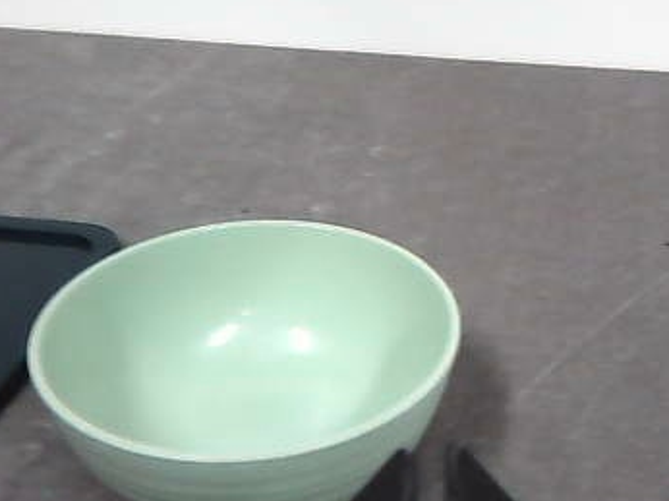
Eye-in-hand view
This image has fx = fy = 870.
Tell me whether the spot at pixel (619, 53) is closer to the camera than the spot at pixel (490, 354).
no

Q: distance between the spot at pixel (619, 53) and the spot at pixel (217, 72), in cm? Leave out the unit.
31.5

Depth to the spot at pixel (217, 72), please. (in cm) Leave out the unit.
67.8

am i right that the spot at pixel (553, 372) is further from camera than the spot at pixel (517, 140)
no

